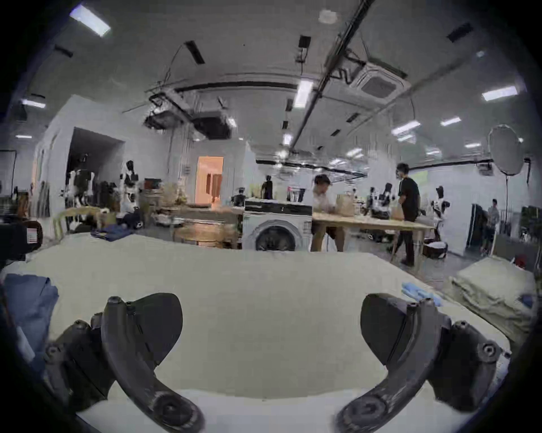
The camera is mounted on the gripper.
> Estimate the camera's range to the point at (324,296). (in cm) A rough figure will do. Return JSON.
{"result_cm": 48}
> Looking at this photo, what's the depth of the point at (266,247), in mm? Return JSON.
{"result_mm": 1385}
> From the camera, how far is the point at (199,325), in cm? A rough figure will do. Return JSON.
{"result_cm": 30}
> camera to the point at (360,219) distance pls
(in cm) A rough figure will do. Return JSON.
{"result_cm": 152}
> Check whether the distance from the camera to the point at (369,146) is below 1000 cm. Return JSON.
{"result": true}
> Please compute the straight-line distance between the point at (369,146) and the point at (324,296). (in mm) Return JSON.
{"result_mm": 7101}
